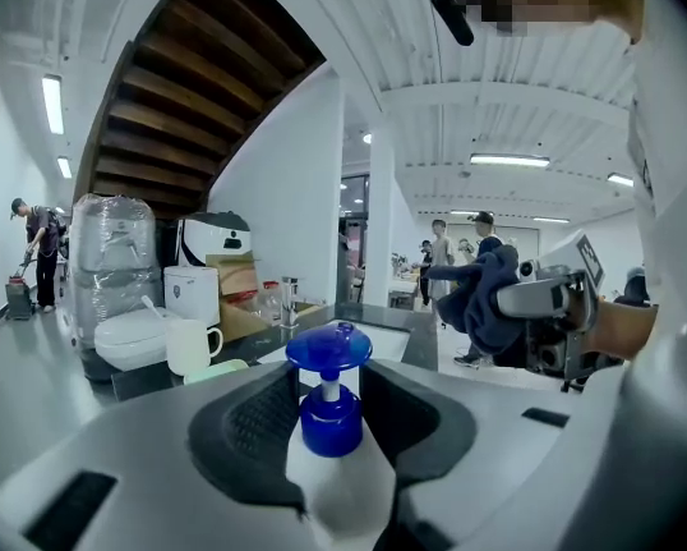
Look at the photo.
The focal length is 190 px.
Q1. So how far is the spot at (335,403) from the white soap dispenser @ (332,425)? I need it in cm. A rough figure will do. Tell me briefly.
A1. Close to 1 centimeter.

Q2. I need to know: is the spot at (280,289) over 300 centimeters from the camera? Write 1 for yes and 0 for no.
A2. 0

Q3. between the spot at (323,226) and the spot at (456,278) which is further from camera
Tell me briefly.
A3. The spot at (323,226) is further away.

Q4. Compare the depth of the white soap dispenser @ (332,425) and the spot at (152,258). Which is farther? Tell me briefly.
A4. The spot at (152,258).

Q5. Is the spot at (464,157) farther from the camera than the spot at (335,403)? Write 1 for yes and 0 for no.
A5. 1

